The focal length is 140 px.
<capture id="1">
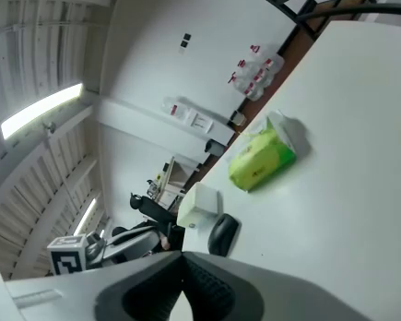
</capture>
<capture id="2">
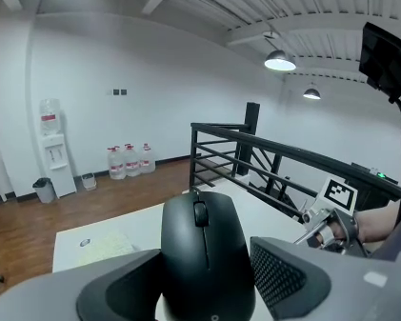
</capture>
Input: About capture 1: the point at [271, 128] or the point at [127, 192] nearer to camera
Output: point at [271, 128]
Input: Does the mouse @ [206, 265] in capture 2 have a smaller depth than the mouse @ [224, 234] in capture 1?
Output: yes
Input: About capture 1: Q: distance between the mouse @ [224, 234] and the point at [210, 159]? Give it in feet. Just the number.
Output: 9
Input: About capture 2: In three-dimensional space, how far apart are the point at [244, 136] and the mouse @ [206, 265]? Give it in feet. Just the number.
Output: 3
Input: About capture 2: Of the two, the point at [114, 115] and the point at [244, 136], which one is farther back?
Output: point at [114, 115]
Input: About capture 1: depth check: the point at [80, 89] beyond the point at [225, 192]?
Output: yes
